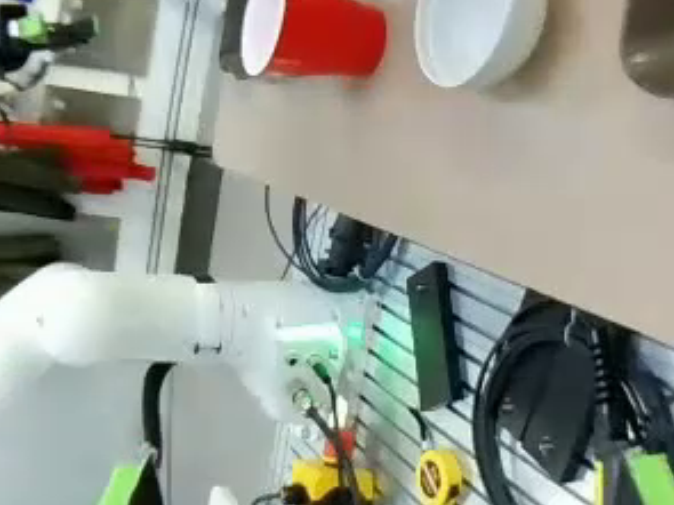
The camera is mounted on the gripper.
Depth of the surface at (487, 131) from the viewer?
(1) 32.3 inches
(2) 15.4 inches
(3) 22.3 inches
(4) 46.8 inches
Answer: (3) 22.3 inches
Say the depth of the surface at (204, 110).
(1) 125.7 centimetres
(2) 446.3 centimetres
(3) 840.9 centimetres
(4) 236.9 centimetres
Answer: (2) 446.3 centimetres
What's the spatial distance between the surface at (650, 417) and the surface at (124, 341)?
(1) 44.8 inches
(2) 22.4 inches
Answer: (2) 22.4 inches
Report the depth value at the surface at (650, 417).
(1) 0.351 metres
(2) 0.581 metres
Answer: (2) 0.581 metres
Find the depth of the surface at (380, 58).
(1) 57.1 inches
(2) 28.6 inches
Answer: (2) 28.6 inches
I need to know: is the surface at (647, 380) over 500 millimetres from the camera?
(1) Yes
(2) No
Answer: (1) Yes
